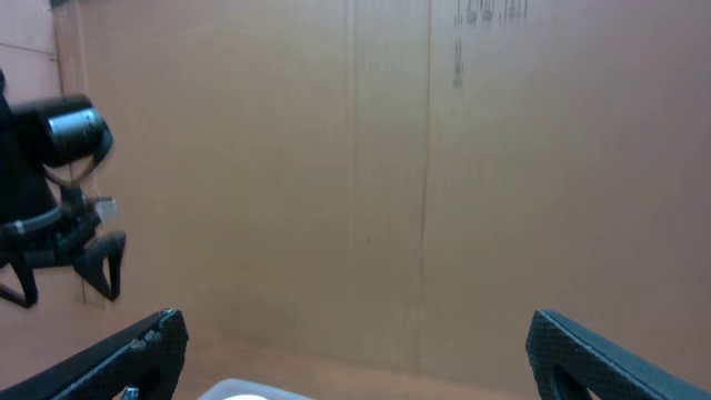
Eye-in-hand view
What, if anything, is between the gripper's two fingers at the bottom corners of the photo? The gripper does not appear to be holding anything.
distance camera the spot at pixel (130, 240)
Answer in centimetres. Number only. 88.3
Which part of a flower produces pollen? The anther, part of the stamen
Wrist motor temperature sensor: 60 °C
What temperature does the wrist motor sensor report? 60 °C
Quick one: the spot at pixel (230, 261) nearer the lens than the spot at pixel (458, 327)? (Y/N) N
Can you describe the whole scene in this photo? A large, plain brown surface that looks like cardboard fills most of the view, with some faint dark markings near the top. Dark gripper fingers reach in from the two bottom corners, and a pale, rounded object is partly visible at the bottom edge. At the left is a blurry black mechanical device that looks like another robot gripper.
